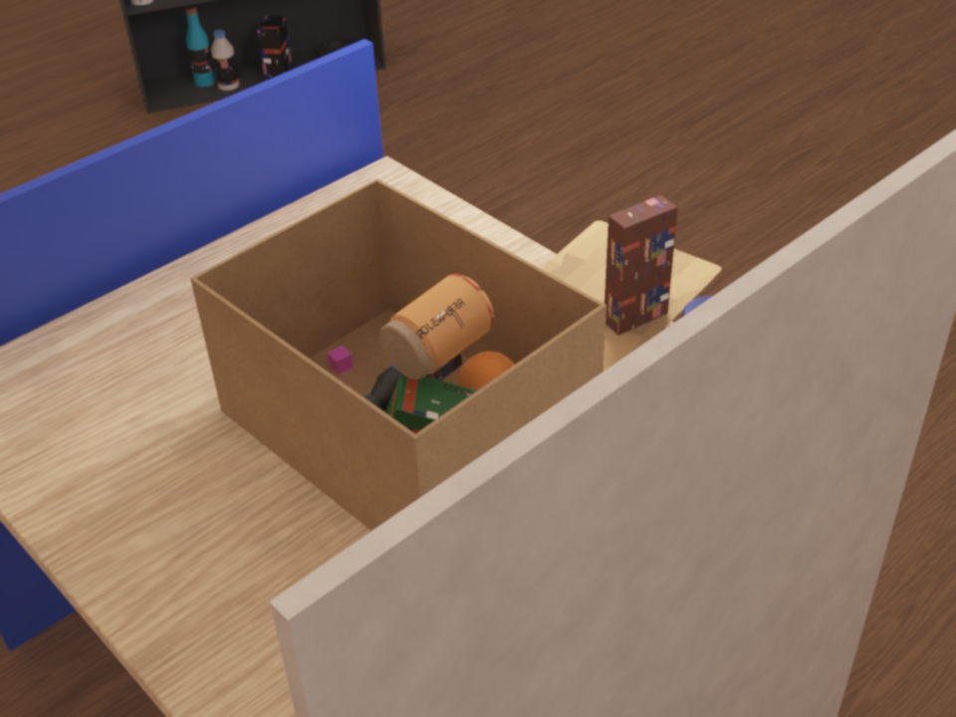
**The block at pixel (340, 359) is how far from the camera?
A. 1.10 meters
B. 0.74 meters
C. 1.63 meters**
C

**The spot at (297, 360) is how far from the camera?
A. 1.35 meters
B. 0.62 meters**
A

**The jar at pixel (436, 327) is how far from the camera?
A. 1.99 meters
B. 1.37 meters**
B

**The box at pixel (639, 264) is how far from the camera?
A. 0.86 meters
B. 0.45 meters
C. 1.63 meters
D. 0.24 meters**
C

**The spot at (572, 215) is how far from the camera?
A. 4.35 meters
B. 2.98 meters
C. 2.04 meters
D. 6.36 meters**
B

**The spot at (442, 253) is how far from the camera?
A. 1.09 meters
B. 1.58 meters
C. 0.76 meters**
B

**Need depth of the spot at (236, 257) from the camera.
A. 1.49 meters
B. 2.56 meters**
A

